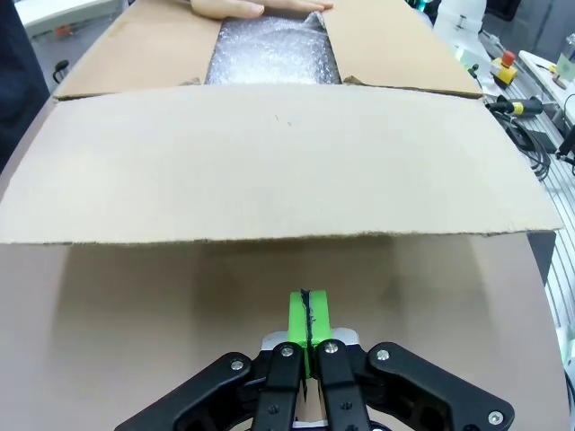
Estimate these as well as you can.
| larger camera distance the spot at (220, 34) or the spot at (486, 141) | The spot at (220, 34). |
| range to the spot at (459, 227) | 5.2 in. |
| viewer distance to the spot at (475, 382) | 7.7 in. |
